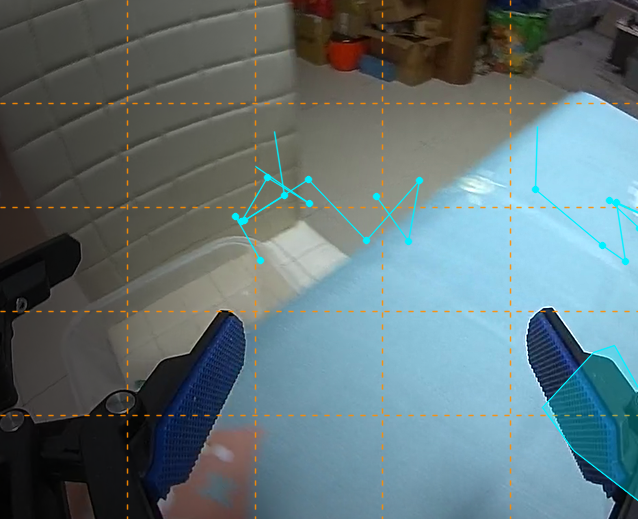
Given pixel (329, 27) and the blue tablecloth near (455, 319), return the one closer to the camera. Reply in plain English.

The blue tablecloth near (455, 319) is nearer the lens.

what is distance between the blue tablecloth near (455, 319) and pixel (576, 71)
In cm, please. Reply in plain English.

That's roughly 296.1 cm.

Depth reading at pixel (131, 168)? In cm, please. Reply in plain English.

About 48.1 cm.

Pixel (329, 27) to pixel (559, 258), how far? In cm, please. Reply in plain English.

It's about 225.3 cm.

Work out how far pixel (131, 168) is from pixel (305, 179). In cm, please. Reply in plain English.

About 110.8 cm apart.

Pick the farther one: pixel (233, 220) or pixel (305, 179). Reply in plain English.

Pixel (305, 179) is the farther one.

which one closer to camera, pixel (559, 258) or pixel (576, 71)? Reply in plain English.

Pixel (559, 258) sits closer.

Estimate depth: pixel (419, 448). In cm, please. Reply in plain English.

18.8 cm from the camera.

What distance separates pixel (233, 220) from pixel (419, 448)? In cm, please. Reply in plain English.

They're about 51.1 cm apart.

